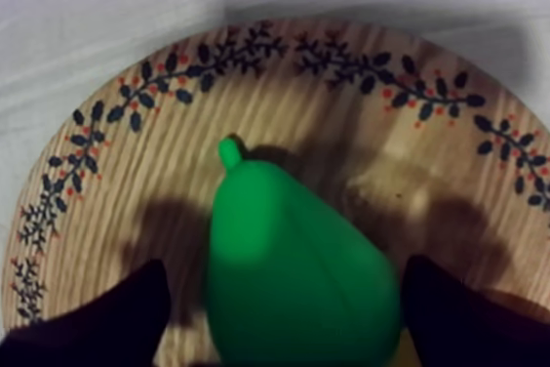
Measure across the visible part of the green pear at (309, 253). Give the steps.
Actual size ≈ 5.0 cm
Opposite edges: (209, 251), (383, 255)
Apparent size = √((383 − 209)² + (255 − 251)²) = 174 px
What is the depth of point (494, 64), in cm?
14.0
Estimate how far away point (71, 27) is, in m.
0.141
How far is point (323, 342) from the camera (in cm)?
9.3
